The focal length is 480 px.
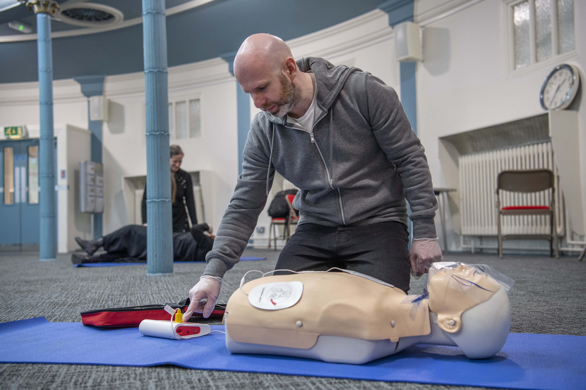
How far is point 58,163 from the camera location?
24.9ft

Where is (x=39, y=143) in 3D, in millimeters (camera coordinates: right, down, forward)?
(-3039, -623, 5707)

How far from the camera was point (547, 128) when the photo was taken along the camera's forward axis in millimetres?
4559

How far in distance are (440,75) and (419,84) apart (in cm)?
30

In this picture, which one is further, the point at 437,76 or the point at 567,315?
the point at 437,76

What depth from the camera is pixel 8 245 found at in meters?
7.95

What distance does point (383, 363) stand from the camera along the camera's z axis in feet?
3.36

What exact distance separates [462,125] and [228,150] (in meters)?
3.70

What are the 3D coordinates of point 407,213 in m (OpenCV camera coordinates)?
(0.35, 0.06, 1.45)

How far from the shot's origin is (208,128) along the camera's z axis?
25.2 feet

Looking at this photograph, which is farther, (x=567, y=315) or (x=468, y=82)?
(x=468, y=82)

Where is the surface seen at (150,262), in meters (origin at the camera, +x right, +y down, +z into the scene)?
(-0.99, 0.47, 3.31)

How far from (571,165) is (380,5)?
286 centimetres

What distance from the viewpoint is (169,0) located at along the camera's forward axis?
6.27 m

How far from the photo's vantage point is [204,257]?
4316mm

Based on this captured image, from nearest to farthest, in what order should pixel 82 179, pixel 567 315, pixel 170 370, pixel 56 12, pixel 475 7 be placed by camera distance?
pixel 170 370
pixel 567 315
pixel 475 7
pixel 56 12
pixel 82 179

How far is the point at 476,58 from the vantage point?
4.95m

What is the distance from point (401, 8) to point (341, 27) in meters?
1.01

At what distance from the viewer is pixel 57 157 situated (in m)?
7.61

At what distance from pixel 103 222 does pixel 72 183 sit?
0.86 m

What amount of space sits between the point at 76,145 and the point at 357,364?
7.89 m

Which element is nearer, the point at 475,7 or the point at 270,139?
the point at 270,139

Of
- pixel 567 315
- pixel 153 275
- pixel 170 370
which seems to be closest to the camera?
pixel 170 370
